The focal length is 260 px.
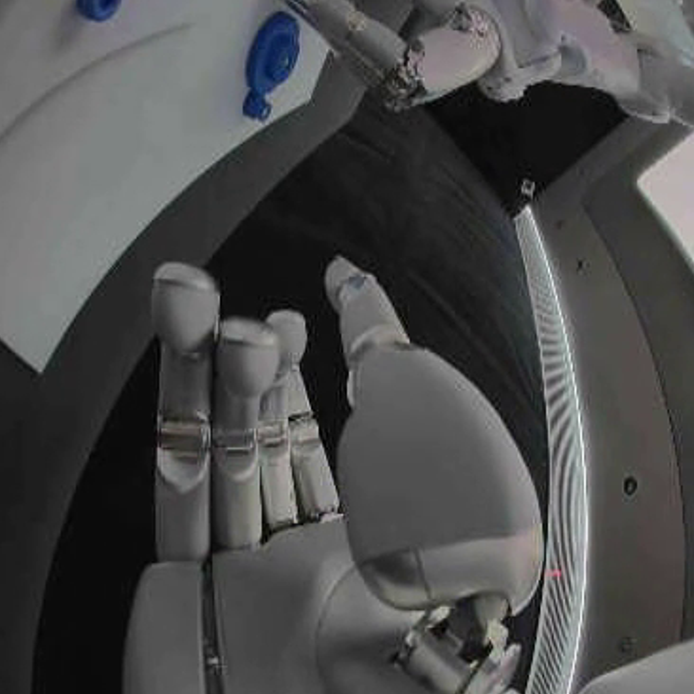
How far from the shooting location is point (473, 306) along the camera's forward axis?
1229 mm

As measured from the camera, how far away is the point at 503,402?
1.063 meters

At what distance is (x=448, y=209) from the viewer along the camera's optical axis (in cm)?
153.1

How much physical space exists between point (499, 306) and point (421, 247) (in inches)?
24.59

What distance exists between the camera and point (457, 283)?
1233 millimetres

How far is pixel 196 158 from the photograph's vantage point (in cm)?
16.5

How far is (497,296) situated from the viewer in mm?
1426

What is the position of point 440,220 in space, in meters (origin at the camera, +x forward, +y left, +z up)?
(1.409, -0.561, 0.611)

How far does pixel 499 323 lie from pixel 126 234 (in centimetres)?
157.2

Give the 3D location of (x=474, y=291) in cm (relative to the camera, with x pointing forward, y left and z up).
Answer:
(129.9, -70.6, 25.6)

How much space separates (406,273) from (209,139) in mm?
971

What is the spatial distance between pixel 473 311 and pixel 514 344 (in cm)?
39.1

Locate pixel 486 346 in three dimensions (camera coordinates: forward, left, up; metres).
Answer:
(1.155, -0.691, 0.012)

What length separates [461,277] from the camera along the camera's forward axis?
127.5 cm

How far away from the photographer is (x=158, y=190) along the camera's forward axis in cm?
14.2

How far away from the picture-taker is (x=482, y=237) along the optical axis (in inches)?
65.22

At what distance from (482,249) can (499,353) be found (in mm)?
693

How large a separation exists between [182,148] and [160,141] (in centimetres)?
2.8
